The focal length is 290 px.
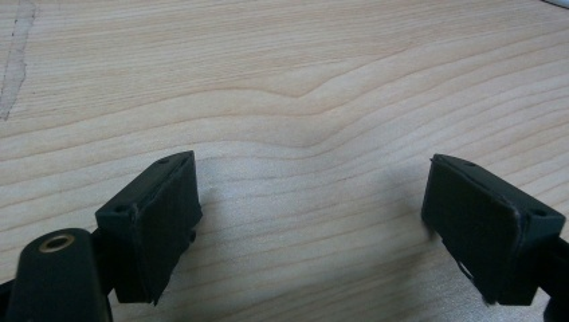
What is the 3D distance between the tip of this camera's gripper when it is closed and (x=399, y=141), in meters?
0.039

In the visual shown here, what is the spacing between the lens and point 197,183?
0.109m

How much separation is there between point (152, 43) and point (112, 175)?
2.73 inches

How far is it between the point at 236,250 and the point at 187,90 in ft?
0.238

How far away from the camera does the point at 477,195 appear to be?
67 mm

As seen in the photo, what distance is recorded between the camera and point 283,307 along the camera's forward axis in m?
0.091

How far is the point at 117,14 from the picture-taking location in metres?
0.150

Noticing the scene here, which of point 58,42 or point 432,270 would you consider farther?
point 58,42

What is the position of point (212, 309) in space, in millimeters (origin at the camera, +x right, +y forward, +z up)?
(-23, 91, -47)

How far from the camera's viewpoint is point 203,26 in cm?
14.6

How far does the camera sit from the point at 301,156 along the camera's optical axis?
0.114m

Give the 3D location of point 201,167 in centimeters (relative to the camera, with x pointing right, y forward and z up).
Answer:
(-3.2, 11.2, -0.2)

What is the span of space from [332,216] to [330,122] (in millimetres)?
39

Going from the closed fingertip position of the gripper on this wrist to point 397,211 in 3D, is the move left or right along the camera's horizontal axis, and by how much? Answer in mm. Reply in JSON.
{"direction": "right", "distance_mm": 31}

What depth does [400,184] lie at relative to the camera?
0.109 meters

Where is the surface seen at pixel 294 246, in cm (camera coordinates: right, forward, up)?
(0.3, 10.0, -2.9)

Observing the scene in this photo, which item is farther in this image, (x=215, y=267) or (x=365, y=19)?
(x=365, y=19)

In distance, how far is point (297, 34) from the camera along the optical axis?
14.3cm

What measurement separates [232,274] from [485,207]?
0.244ft

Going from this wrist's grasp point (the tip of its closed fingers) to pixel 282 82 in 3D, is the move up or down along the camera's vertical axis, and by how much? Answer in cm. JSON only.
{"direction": "up", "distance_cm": 4.2}

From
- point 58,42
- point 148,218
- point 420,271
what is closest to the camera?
point 148,218

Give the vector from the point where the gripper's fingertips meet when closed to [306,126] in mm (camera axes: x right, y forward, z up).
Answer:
(-1, 6, 21)

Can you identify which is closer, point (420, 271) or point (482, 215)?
point (482, 215)

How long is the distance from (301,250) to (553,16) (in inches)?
6.86

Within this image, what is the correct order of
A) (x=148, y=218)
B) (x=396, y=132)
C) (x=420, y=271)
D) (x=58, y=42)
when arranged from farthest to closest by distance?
(x=58, y=42), (x=396, y=132), (x=420, y=271), (x=148, y=218)

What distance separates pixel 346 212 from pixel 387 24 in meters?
0.100

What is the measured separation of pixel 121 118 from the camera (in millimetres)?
121
